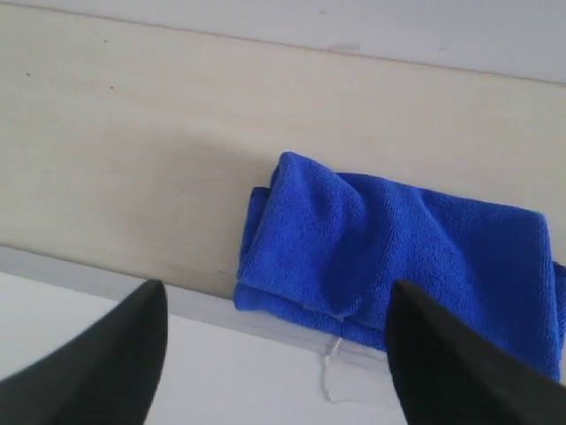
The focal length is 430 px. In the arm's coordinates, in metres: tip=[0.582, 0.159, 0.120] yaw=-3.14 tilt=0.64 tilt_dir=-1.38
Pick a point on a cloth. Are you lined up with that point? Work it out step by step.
Cloth: pixel (331, 238)
Where the gripper would land if lowered vertically: (303, 312)
Offset right in the picture: about 0.014 m
Offset up in the picture: about 0.035 m
Picture right, in the arm's axes = (cos(yaw), sin(yaw)) = (cos(-3.14), sin(-3.14)) = (-1.000, -0.002)
Picture up, in the arm's axes = (-sin(yaw), cos(yaw)) = (0.002, -1.000)
Move = offset right * picture right + offset up * picture up = 0.014 * (-1.000, -0.002) + 0.035 * (0.002, -1.000) = (-0.014, -0.035) m
Goal = tip + move = (0.582, 0.159) + (-0.014, -0.035) = (0.568, 0.124) m
Length of the move = sqrt((-0.014)^2 + (-0.035)^2) = 0.038 m
Lined up (within 0.02 m)? 0.038 >= 0.02, so no
